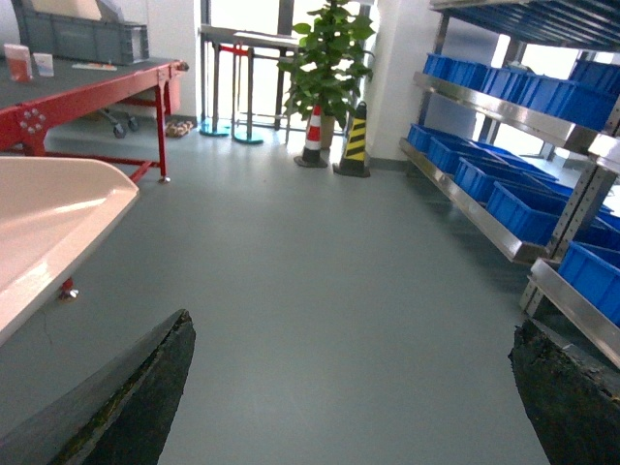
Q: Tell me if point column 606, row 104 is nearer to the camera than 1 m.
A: nope
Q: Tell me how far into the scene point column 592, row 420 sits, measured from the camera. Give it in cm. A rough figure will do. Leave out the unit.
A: 7
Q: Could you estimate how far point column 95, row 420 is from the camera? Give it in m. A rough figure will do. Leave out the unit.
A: 0.06
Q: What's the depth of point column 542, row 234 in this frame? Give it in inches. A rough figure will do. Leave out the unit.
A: 77
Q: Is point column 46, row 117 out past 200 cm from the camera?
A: nope
